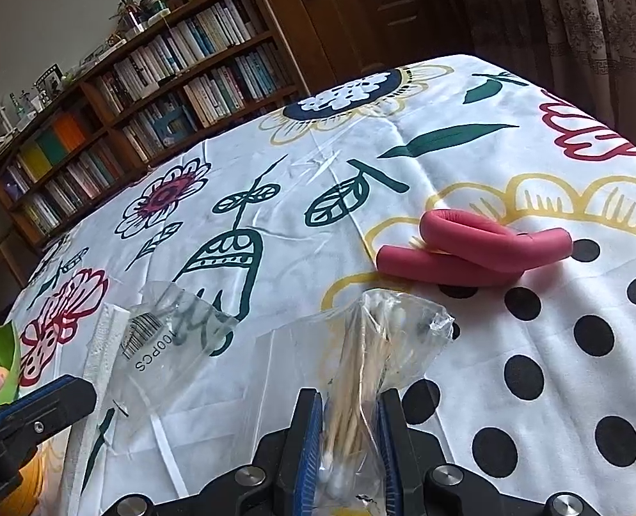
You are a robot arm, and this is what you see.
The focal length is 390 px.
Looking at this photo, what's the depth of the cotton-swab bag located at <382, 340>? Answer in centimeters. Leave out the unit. 12.4
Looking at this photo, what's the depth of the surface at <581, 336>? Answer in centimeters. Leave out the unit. 13.3
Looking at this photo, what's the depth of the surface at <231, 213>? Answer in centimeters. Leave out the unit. 33.4
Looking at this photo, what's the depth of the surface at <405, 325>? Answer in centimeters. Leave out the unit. 12.6
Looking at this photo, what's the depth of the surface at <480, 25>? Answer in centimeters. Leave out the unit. 131.2
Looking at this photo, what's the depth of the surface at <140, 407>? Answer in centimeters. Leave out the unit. 20.7
